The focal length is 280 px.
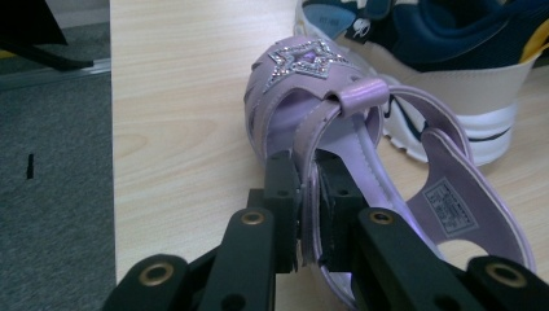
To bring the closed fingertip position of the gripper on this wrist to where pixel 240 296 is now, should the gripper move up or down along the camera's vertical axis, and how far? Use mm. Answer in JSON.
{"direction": "down", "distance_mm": 17}

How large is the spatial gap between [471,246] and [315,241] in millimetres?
139

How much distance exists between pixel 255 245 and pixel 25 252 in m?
0.992

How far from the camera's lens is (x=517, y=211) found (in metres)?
0.183

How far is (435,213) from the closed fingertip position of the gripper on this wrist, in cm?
6.7

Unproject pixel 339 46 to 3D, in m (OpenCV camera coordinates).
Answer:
(0.050, -0.084, 0.216)

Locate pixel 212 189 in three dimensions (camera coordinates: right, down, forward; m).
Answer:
(-0.039, 0.022, 0.179)

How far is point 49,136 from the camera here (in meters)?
0.945

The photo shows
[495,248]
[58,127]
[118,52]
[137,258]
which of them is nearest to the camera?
[495,248]

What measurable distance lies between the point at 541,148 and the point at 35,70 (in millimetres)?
1464

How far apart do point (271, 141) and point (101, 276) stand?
815 mm

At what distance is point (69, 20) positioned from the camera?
127.2 cm

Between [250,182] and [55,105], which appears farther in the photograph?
[55,105]

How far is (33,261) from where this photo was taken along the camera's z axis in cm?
74.3

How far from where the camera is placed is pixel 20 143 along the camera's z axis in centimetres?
92.6

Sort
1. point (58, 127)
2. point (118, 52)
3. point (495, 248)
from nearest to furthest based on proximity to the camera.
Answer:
point (495, 248) → point (118, 52) → point (58, 127)

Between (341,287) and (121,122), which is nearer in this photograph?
(341,287)

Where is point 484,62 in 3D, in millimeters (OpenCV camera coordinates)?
(108, -48, 144)

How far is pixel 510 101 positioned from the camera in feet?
0.537

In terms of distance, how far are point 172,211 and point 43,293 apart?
813 millimetres

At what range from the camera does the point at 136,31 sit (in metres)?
0.258

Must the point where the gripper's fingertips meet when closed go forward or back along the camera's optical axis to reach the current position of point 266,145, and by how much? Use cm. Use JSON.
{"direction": "forward", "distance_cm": 2.1}

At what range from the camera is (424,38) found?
15.7 cm

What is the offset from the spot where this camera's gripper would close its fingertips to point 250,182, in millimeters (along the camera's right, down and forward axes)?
(-25, 10, 69)

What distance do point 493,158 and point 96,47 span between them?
1.436 metres

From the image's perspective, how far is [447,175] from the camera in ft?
0.369

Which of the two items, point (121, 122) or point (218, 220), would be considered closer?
point (218, 220)
